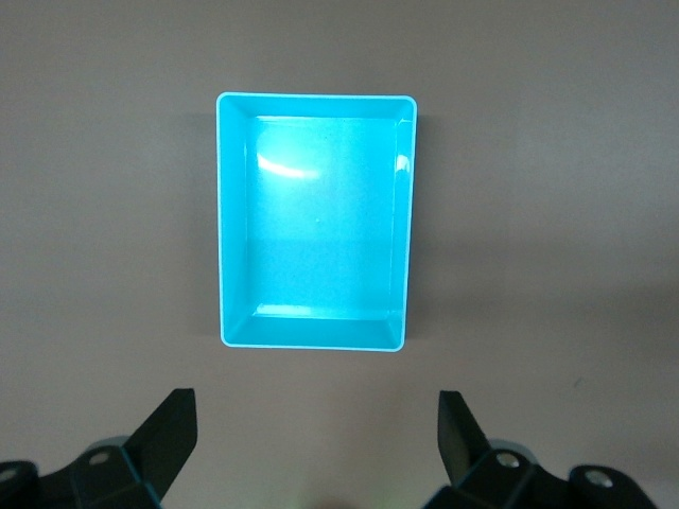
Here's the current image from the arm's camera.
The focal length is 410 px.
Comparing how far the blue container at column 223, row 212 and the spot at pixel column 127, row 194 are from the camera, the nearer is the blue container at column 223, row 212.
The distance from the camera to the spot at pixel column 155, row 245 is 24.5 inches.
The spot at pixel column 400, row 490 is at a depth of 26.9 inches.
Straight-line distance, the spot at pixel column 127, row 194 to the blue container at column 223, row 212: 7.5 inches.
The actual distance between the spot at pixel column 135, row 186 and the spot at pixel column 187, row 349 is close to 10.3 inches.
